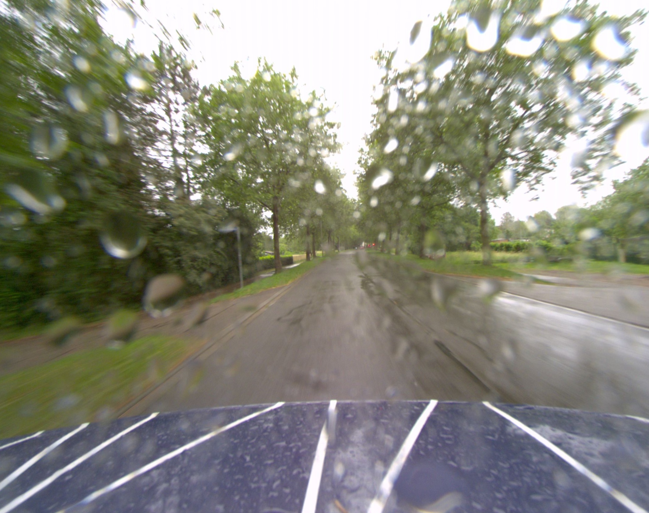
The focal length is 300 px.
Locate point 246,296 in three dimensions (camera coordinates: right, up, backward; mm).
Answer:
(-3172, -1629, -12344)

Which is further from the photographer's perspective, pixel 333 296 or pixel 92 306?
pixel 92 306

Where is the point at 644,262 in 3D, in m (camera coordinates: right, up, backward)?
(26.69, -0.50, -23.80)

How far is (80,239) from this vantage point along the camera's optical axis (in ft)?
44.1

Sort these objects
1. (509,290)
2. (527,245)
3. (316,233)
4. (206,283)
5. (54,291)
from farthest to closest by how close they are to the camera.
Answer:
(316,233) > (527,245) > (206,283) > (54,291) > (509,290)

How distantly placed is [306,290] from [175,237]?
8.96 metres

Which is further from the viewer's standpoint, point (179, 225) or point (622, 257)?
point (622, 257)

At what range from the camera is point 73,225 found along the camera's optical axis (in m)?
13.2

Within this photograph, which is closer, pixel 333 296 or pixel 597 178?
pixel 333 296

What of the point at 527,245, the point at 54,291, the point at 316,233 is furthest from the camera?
the point at 316,233

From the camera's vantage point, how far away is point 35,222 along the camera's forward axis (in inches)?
782

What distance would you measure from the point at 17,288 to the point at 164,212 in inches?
256

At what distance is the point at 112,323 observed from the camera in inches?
523

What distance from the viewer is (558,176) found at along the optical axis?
1375 centimetres

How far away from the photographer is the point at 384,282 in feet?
44.7

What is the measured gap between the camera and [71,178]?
515 inches

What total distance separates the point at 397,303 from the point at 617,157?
15.9 metres

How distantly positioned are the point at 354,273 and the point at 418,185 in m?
12.2

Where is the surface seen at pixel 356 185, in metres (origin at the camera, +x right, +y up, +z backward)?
(5.16, 11.21, -46.38)

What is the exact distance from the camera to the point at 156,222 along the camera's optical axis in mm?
15279

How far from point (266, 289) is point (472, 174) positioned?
1391 centimetres

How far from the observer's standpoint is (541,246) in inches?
1482

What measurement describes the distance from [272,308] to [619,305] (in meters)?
9.11
